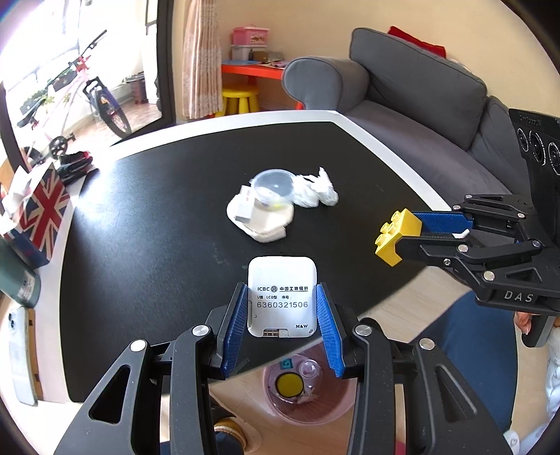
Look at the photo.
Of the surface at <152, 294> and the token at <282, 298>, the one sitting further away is the surface at <152, 294>.
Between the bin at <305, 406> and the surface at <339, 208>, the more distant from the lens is the bin at <305, 406>.
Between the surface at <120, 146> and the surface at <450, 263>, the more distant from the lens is the surface at <120, 146>.
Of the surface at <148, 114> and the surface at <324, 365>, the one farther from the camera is the surface at <148, 114>.
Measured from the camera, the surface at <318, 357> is 53.6 cm away.
